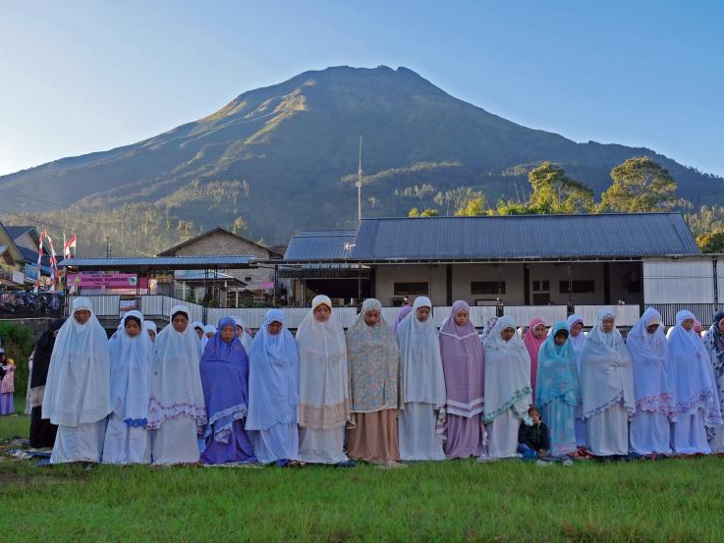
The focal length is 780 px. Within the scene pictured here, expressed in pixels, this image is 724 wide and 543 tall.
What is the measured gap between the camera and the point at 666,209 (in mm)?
45499

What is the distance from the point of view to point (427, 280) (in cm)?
2440

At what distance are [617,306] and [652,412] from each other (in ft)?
48.4

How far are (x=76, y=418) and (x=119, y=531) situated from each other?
8.77 ft

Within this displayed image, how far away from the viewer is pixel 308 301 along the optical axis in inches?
1046

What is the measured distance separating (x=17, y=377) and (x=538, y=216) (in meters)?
16.3

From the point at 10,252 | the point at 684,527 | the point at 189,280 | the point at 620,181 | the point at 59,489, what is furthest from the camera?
the point at 620,181

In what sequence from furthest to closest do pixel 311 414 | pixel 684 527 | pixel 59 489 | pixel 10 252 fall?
pixel 10 252 > pixel 311 414 > pixel 59 489 > pixel 684 527

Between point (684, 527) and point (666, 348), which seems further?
point (666, 348)

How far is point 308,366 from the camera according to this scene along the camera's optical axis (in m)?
7.42

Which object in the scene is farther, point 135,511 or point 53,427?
point 53,427

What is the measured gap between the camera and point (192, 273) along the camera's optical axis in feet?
89.4

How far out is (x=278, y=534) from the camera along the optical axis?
435 centimetres

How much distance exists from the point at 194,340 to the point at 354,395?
5.32 feet

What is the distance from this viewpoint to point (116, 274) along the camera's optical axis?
22319 millimetres

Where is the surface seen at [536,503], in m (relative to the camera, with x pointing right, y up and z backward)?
(1.16, -1.54, -5.16)

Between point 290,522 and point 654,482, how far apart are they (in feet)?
9.35

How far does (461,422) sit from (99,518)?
3803 mm

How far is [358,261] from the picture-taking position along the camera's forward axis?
22798mm

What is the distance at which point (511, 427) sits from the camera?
24.4 feet

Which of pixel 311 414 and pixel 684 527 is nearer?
pixel 684 527

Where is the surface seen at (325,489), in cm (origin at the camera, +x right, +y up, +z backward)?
(-27, -159, -565)

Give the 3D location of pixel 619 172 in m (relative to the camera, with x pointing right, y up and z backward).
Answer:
(15.32, 5.90, -46.43)
